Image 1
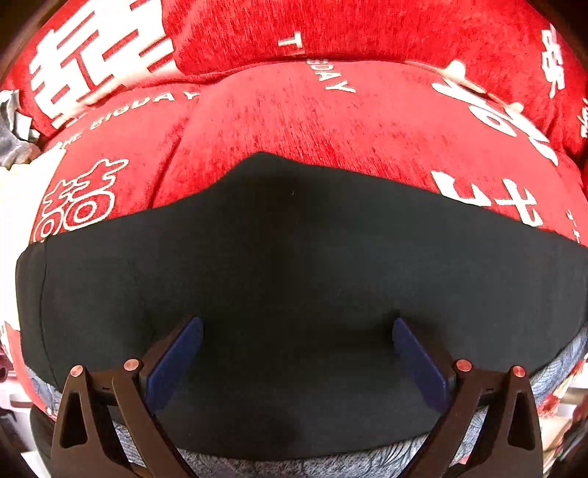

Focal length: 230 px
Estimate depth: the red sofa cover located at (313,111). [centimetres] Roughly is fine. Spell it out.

Eighteen centimetres.

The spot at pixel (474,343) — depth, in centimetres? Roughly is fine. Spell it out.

Ten centimetres.

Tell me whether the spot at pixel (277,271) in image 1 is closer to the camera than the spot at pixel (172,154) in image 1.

Yes.

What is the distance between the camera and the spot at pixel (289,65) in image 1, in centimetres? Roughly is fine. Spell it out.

Twenty-four centimetres.

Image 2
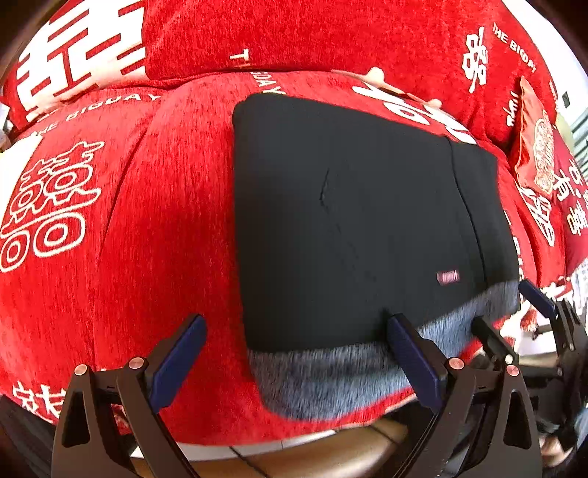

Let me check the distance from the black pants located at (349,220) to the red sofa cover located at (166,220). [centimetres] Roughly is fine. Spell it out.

Fourteen centimetres.

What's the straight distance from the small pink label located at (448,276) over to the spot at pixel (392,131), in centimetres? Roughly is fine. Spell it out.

Twelve centimetres.

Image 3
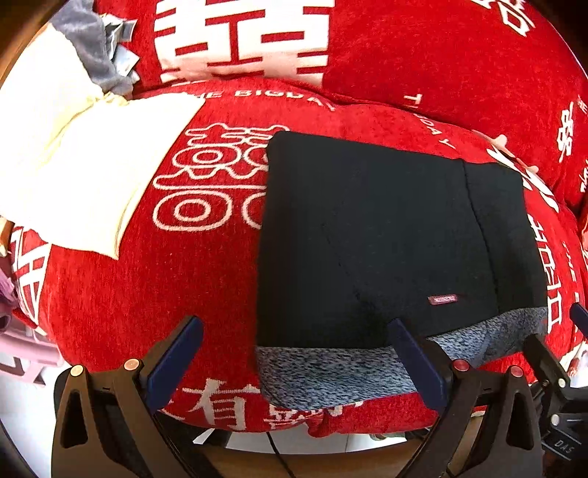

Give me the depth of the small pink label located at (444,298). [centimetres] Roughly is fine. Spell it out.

Twelve centimetres.

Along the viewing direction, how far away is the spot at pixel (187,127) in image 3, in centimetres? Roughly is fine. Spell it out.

Twenty-five centimetres.

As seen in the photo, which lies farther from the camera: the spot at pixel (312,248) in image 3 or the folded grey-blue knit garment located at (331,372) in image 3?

The spot at pixel (312,248) in image 3.

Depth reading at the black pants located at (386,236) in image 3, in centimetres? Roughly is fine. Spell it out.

Fourteen centimetres.

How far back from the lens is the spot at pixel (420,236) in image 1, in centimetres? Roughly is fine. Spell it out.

Eleven centimetres.

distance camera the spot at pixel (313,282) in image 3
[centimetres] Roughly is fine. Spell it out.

Thirteen centimetres.

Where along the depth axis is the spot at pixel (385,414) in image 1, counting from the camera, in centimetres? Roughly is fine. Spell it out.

Nine centimetres.

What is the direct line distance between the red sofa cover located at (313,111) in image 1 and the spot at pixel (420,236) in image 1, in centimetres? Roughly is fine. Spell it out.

Fifteen centimetres.

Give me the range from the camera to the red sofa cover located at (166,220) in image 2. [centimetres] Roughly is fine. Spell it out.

Sixteen centimetres.

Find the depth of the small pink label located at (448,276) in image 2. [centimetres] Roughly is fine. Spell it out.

Thirteen centimetres.

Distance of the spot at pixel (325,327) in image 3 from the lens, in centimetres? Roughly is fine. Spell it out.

Twelve centimetres.

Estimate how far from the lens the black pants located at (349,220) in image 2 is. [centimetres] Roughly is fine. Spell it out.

Twelve centimetres.

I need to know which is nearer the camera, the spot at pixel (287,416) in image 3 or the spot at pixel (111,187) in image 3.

The spot at pixel (287,416) in image 3.

